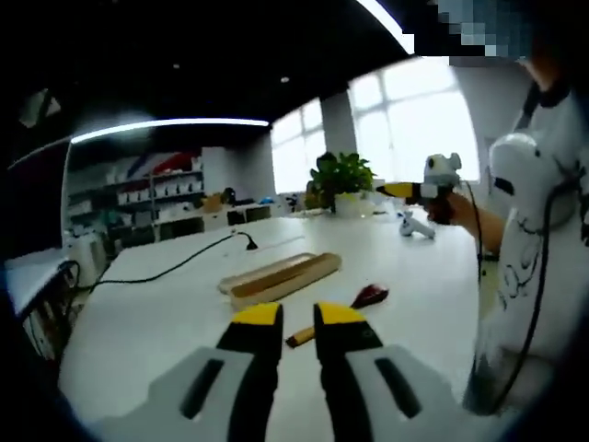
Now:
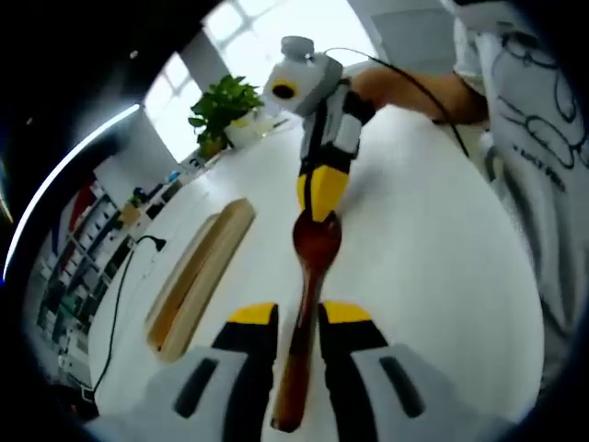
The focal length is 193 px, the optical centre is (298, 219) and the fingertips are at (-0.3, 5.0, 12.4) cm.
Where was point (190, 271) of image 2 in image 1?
[277, 276]
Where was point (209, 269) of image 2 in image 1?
[292, 283]
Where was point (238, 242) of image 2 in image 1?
[318, 278]
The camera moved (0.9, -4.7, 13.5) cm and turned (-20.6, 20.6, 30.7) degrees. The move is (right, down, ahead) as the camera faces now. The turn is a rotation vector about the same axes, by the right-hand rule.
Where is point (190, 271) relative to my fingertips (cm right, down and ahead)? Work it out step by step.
In image 1: (277, 276)
Lens distortion: too large to triangulate
Estimated depth ≈ 20.4 cm
Right of the camera ≈ -13.4 cm
Down from the camera ≈ 6.4 cm
Offset = (right, down, depth) - fingertips = (-13.4, 6.4, 20.4) - (-0.3, 5.0, 12.4) = (-13.1, 1.4, 8.0) cm
Between the fingers? no
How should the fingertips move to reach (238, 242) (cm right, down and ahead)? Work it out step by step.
In image 1: (318, 278)
Lens distortion: too large to triangulate
Estimated depth ≈ 23.2 cm
Right of the camera ≈ -7.5 cm
Down from the camera ≈ 2.9 cm
Offset = (right, down, depth) - fingertips = (-7.5, 2.9, 23.2) - (-0.3, 5.0, 12.4) = (-7.2, -2.1, 10.8) cm
Between the fingers? no
